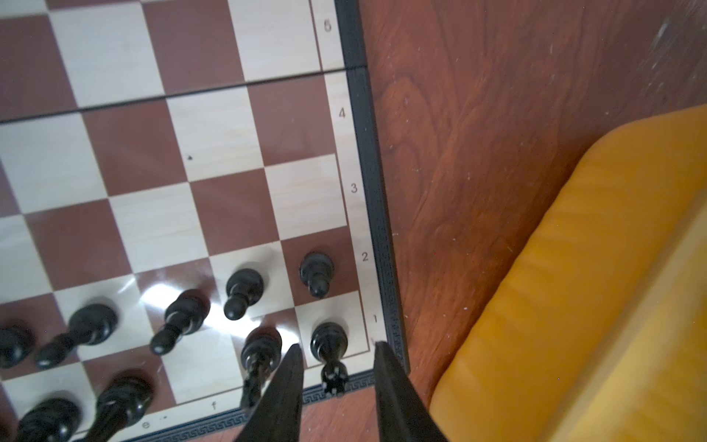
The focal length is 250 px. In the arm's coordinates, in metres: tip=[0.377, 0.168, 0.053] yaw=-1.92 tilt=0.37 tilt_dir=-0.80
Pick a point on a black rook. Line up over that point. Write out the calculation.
Black rook: at (330, 341)
Going straight down, the gripper lands at: (327, 319)
Error right in the image ≈ 0.000 m
Error up in the image ≈ -0.006 m
Image right, in the arm's axes = (cos(yaw), sin(yaw)) = (cos(-1.92), sin(-1.92)) = (-0.342, -0.940)
Image up, in the arm's axes = (-sin(yaw), cos(yaw)) = (0.940, -0.342)
Move = error right × image right + error up × image up = 0.000 × (-0.342, -0.940) + (-0.006) × (0.940, -0.342) = (-0.006, 0.002) m
Target = tip + move = (0.377, 0.168) + (-0.006, 0.002) = (0.371, 0.170) m
Length of the move = √((-0.006)² + 0.002²) = 0.006 m
Lined up before the move (within 0.02 m)? 0.006 < 0.02, so yes
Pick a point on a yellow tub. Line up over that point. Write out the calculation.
Yellow tub: at (573, 306)
Going straight down, the gripper lands at: (327, 319)
Error right in the image ≈ 0.099 m
Error up in the image ≈ 0.014 m
Image right, in the arm's axes = (cos(yaw), sin(yaw)) = (cos(-1.92), sin(-1.92)) = (-0.342, -0.940)
Image up, in the arm's axes = (-sin(yaw), cos(yaw)) = (0.940, -0.342)
Move = error right × image right + error up × image up = 0.099 × (-0.342, -0.940) + 0.014 × (0.940, -0.342) = (-0.021, -0.098) m
Target = tip + move = (0.377, 0.168) + (-0.021, -0.098) = (0.356, 0.070) m
Length of the move = √((-0.021)² + (-0.098)²) = 0.100 m
Lined up before the move (within 0.02 m)? 0.100 ≥ 0.02, so no
